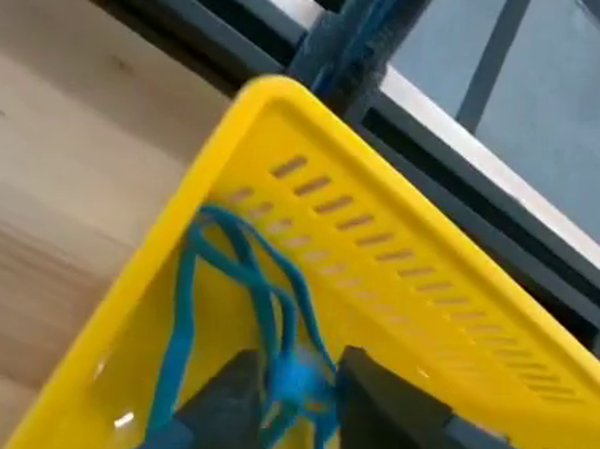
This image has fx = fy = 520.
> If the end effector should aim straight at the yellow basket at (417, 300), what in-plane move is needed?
right: 3.4 centimetres, up: 0.0 centimetres
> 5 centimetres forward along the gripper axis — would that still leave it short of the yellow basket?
nope
